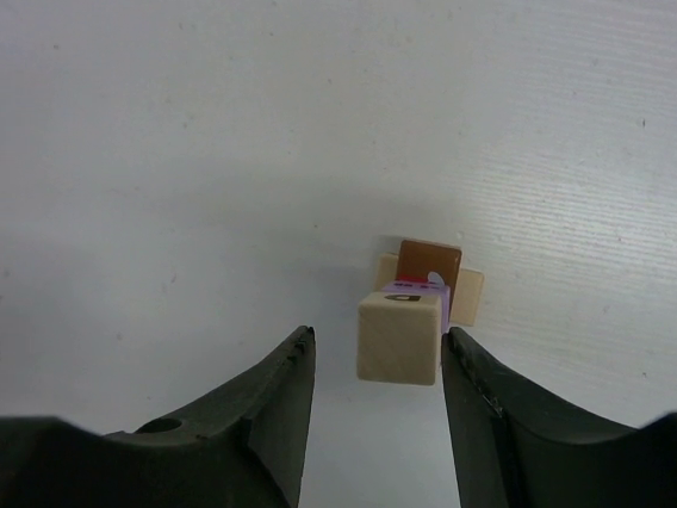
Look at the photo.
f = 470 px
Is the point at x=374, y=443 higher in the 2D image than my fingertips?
no
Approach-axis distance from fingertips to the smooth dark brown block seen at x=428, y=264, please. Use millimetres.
69 millimetres
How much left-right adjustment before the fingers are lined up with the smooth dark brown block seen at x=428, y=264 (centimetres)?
2.4 centimetres right
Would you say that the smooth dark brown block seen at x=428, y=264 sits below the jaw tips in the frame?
no
